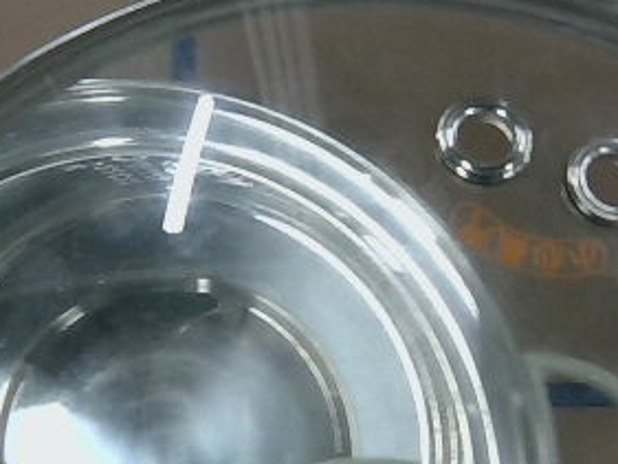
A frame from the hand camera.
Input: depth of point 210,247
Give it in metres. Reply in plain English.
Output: Point 210,247 appears at a camera distance of 0.260 m.
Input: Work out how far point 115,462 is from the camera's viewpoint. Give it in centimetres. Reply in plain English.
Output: Point 115,462 lies at roughly 27.9 cm from the camera.
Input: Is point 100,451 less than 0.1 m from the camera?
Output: no
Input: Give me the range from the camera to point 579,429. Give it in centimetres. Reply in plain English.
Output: Point 579,429 is at a depth of 40.9 cm.
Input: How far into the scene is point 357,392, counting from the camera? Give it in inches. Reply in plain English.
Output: The z-distance from the camera to point 357,392 is 11.5 in.
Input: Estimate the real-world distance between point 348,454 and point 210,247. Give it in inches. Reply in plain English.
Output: Point 210,247 lies at a distance from point 348,454 of about 3.1 in.
